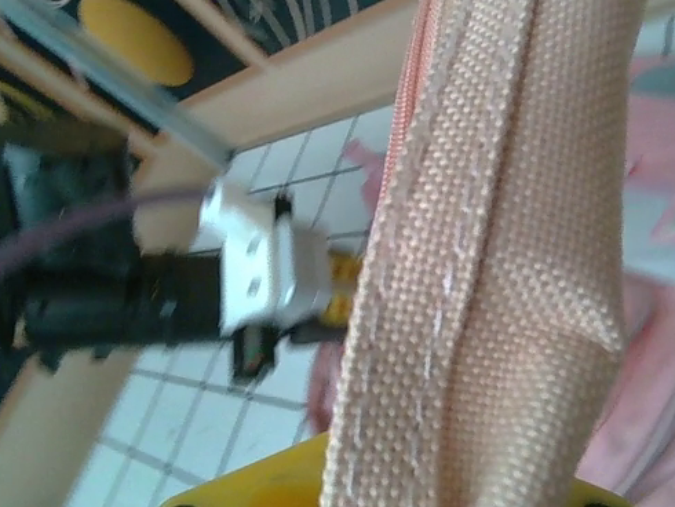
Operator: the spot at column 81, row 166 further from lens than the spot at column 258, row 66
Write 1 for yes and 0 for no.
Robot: 0
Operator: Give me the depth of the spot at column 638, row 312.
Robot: ~0.302 m.
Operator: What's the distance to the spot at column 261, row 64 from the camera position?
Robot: ~0.790 m.
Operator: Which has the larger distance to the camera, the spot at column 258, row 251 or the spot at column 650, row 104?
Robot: The spot at column 650, row 104.
